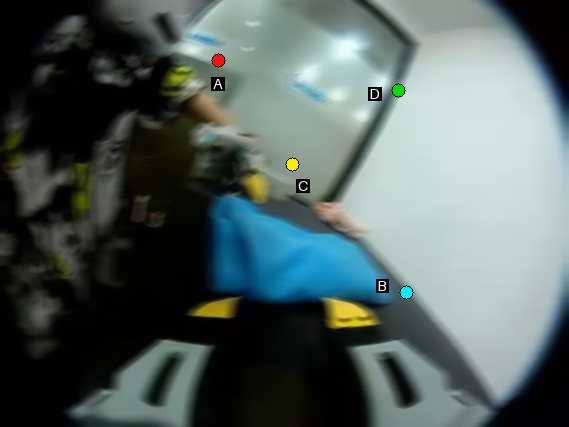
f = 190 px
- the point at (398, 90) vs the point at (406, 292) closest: the point at (406, 292)
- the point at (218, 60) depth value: 25.9 inches
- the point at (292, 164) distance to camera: 38.8 inches
